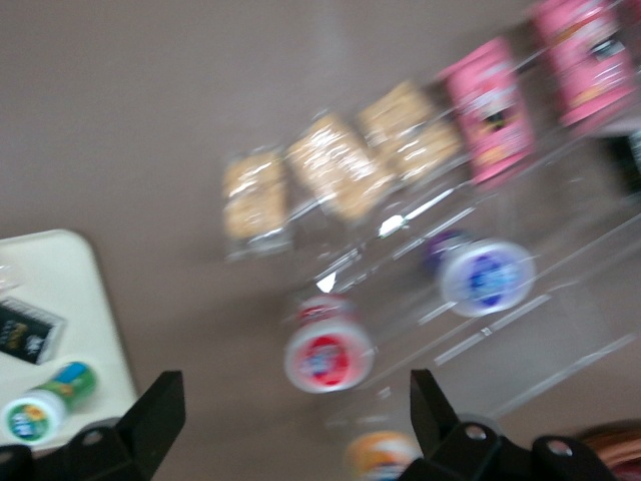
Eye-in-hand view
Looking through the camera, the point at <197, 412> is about 0.493 meters away.
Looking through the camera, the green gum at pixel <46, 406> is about 0.397 meters away.
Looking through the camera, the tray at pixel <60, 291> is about 0.458 meters away.
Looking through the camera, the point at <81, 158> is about 0.432 meters away.
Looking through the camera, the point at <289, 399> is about 0.493 meters away.
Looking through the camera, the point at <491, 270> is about 0.290 meters away.
